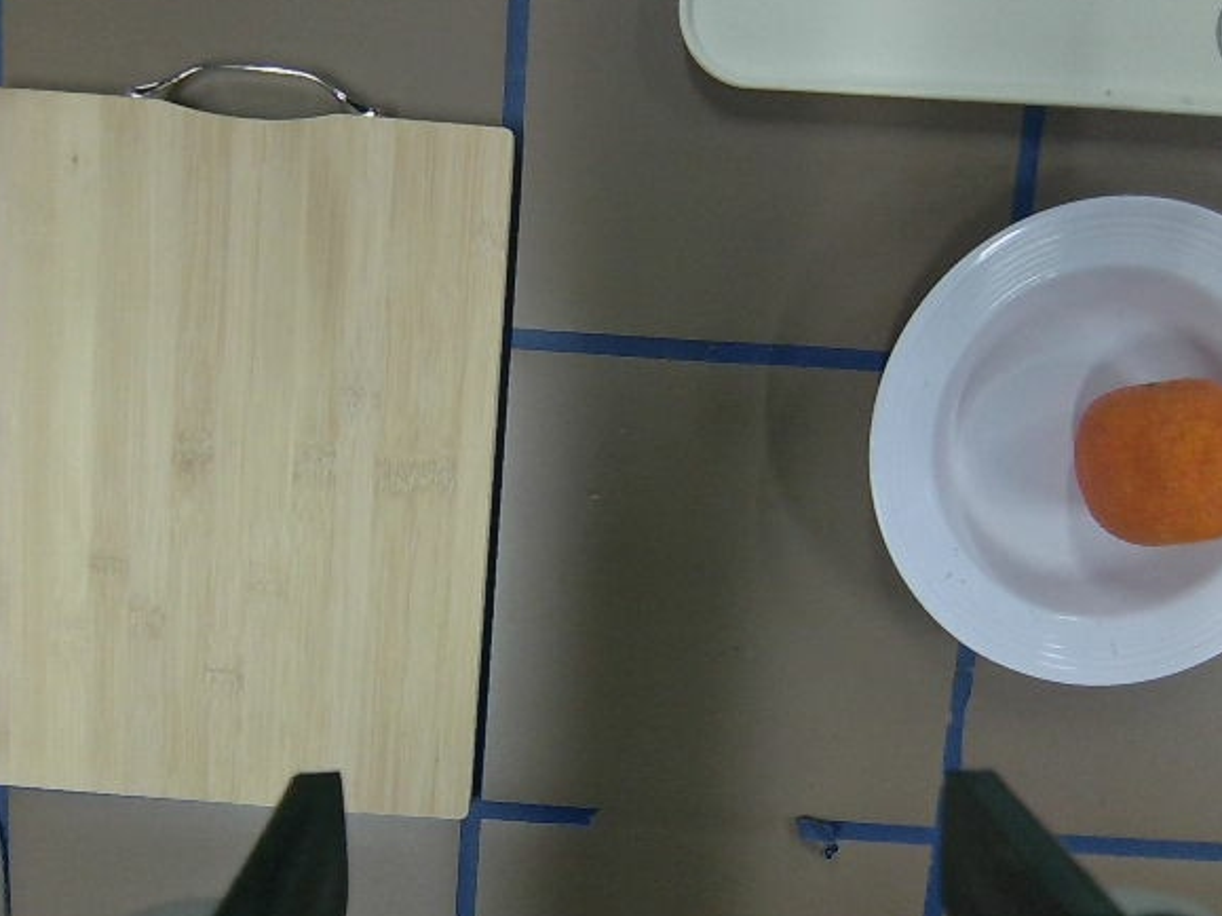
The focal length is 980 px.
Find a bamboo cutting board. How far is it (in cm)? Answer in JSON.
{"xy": [241, 315], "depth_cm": 44.8}
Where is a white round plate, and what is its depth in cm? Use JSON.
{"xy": [1098, 294], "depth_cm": 44.4}
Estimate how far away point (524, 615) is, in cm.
48.2
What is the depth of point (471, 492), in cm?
46.0
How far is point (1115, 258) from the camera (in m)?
0.43
